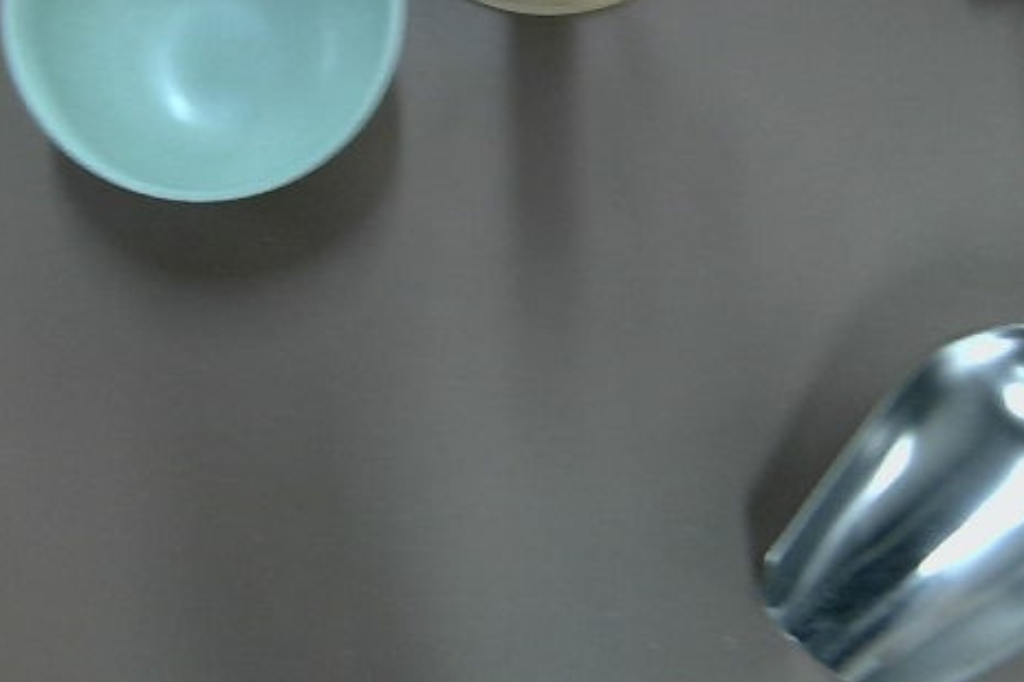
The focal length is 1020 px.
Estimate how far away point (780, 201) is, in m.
0.39
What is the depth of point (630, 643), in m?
0.38
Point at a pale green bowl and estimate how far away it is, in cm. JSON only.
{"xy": [201, 3], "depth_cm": 39.4}
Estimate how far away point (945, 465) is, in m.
0.36
